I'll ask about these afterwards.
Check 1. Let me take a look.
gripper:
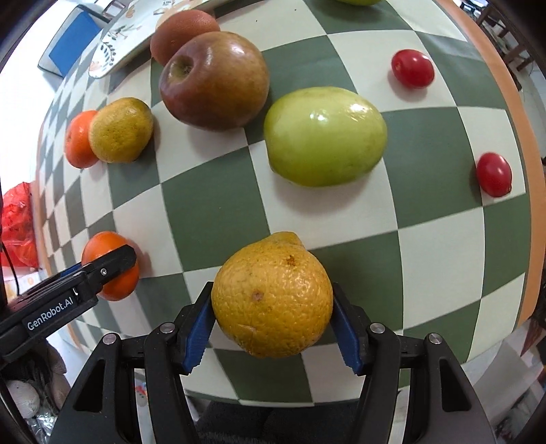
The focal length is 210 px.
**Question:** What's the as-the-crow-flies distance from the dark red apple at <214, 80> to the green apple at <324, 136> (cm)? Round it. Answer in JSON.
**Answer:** {"value_cm": 6}

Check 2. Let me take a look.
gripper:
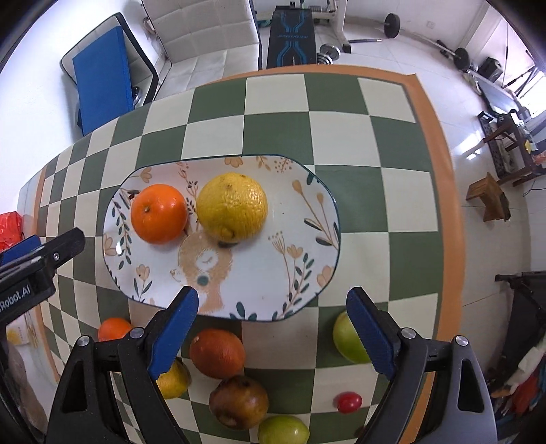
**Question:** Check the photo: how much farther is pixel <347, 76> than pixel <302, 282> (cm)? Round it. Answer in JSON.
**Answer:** {"value_cm": 4}

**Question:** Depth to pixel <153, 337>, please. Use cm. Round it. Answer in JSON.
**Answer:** {"value_cm": 7}

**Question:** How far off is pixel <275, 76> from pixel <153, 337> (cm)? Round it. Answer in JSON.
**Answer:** {"value_cm": 31}

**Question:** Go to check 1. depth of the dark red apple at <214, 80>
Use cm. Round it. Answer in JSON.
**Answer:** {"value_cm": 7}

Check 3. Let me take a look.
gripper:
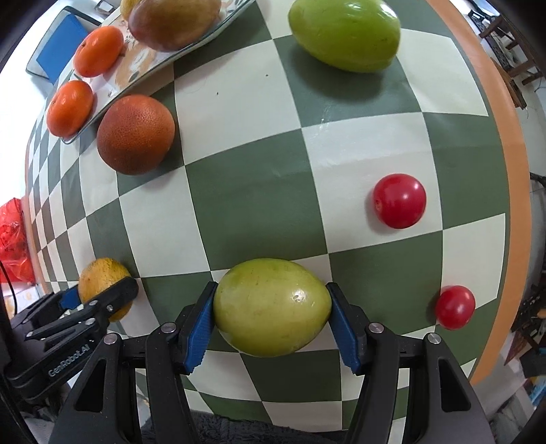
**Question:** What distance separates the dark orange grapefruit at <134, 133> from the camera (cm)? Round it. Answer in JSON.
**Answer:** {"value_cm": 9}

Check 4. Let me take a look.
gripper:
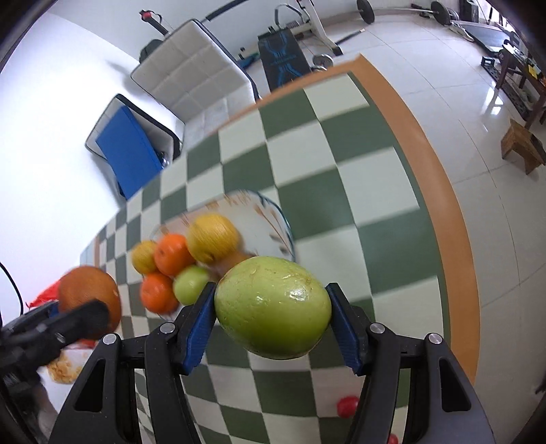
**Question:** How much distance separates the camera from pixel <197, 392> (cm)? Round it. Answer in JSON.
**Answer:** {"value_cm": 26}

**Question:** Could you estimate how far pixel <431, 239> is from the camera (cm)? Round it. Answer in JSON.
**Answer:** {"value_cm": 17}

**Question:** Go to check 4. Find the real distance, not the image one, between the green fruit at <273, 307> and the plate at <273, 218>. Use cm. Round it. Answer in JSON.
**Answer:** {"value_cm": 15}

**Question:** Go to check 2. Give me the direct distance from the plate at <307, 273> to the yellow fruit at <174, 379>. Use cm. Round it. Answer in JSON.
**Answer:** {"value_cm": 18}

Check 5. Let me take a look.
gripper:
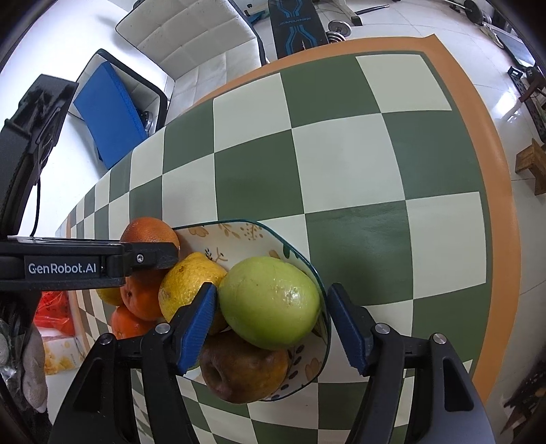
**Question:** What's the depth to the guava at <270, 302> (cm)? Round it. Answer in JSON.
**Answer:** {"value_cm": 10}

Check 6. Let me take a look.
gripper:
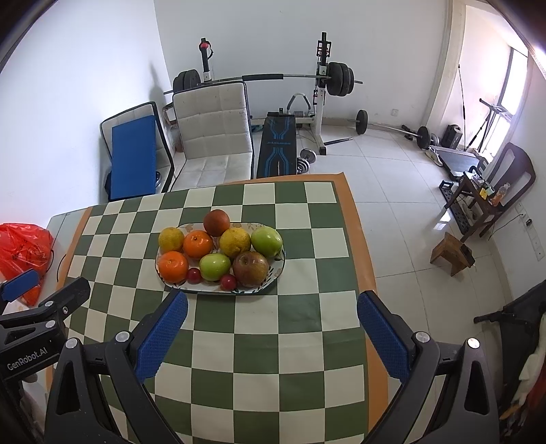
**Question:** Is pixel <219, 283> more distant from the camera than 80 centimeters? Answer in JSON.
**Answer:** {"value": false}

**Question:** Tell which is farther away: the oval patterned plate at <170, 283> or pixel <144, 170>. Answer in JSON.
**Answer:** {"value": "pixel <144, 170>"}

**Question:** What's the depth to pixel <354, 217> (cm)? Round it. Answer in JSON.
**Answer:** {"value_cm": 47}

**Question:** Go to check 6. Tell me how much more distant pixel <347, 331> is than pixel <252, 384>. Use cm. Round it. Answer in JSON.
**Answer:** {"value_cm": 5}

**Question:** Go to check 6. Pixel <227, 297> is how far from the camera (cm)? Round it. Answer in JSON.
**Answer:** {"value_cm": 38}

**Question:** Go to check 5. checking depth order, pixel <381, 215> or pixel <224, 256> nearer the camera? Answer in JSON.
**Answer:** {"value": "pixel <381, 215>"}

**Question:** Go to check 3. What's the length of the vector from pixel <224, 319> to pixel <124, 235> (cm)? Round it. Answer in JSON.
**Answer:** {"value_cm": 15}

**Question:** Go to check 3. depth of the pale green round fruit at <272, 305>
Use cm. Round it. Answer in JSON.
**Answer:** {"value_cm": 9}

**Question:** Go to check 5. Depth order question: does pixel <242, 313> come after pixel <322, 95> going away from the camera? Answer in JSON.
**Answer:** {"value": false}

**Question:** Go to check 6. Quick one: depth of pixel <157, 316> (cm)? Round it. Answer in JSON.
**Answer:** {"value_cm": 8}

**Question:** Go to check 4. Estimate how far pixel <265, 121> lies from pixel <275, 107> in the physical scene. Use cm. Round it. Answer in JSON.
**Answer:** {"value_cm": 3}

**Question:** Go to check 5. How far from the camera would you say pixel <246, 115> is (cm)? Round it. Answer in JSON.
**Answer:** {"value_cm": 18}

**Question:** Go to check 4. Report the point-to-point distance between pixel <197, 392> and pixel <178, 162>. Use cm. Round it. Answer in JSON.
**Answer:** {"value_cm": 42}

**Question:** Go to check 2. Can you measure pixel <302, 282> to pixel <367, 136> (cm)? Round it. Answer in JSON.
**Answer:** {"value_cm": 18}

